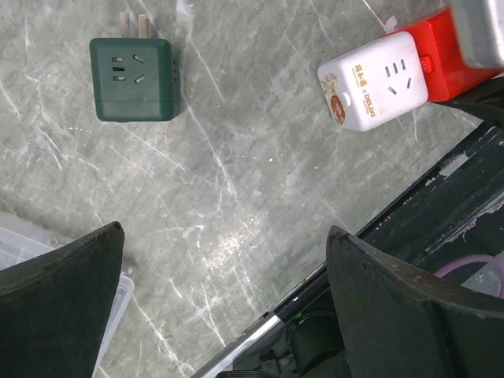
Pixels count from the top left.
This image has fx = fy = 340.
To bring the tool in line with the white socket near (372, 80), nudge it right.
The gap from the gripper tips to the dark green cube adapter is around 15.3 cm.
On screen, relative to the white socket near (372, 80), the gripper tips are lower.
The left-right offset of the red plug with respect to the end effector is 15.6 cm to the right.
